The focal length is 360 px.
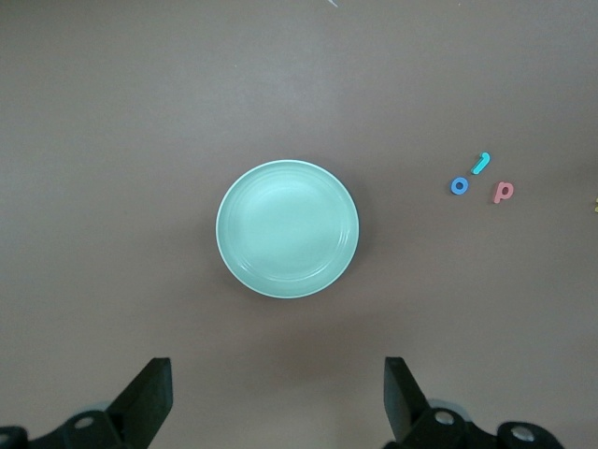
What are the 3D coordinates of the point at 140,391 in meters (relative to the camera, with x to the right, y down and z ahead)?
(-0.055, 0.055, 0.121)

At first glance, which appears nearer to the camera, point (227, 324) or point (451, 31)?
point (451, 31)

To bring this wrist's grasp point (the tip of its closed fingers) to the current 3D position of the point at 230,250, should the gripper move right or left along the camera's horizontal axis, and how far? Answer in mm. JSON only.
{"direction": "left", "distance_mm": 91}

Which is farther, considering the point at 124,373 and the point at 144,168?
the point at 124,373

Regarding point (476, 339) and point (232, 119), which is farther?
point (476, 339)

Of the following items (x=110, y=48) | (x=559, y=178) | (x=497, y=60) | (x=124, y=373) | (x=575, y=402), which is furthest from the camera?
(x=575, y=402)

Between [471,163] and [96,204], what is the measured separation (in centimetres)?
53.6

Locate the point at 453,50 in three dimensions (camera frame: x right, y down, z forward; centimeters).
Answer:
(20.4, -24.0, 48.3)

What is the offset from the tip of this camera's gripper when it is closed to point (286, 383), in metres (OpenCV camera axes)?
(-0.015, 0.191, 0.424)

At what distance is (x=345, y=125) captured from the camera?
498 mm

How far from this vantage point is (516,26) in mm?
480

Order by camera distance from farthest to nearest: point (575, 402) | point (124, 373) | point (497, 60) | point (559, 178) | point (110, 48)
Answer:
point (575, 402) → point (124, 373) → point (559, 178) → point (497, 60) → point (110, 48)

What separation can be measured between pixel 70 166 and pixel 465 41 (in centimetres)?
56.0

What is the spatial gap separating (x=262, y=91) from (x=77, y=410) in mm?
574

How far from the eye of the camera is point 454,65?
48.7cm

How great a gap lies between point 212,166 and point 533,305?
21.54 inches

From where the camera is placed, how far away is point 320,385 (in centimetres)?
59.2

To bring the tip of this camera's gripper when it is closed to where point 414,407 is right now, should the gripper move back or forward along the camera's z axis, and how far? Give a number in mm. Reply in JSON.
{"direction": "back", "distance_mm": 50}

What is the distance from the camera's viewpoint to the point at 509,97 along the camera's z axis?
50.2 centimetres

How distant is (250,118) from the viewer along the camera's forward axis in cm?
48.9

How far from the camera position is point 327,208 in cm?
51.8

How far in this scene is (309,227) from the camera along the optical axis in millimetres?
524

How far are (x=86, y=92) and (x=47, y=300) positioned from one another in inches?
12.10

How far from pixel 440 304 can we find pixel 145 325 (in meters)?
0.459

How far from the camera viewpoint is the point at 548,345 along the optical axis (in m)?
0.600

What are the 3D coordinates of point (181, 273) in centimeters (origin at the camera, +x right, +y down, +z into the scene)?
(-17.8, 6.6, 53.4)

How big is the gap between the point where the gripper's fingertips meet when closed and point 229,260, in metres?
0.358
